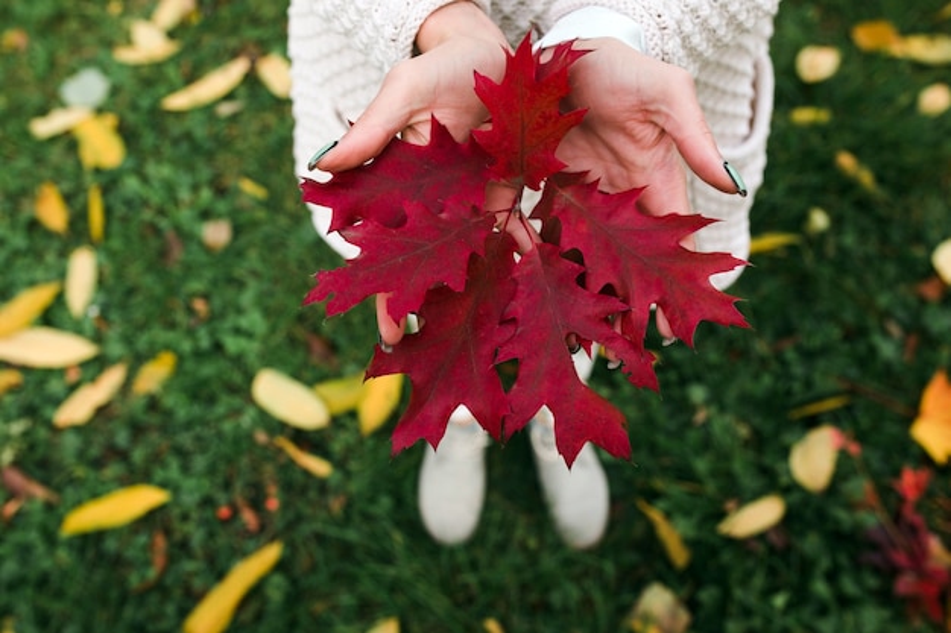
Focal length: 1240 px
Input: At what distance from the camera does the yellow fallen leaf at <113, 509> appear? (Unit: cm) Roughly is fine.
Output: 137
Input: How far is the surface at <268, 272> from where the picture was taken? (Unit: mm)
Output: 1532
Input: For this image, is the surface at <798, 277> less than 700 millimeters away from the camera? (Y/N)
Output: N
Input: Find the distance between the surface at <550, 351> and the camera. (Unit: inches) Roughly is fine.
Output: 35
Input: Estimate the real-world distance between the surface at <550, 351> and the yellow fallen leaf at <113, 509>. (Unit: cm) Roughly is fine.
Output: 69
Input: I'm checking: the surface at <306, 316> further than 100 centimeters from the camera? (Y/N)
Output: Y
